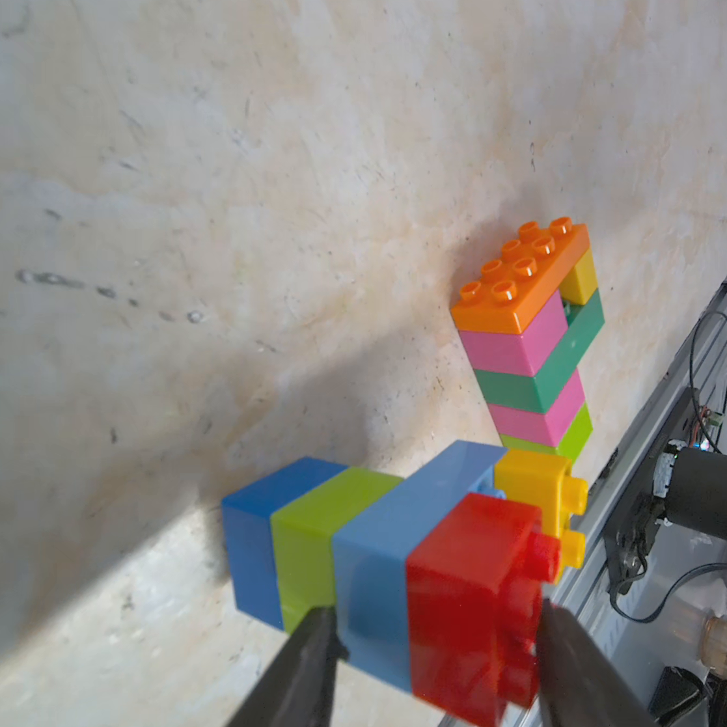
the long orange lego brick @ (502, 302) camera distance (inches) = 6.2
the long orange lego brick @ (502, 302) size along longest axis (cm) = 6.3
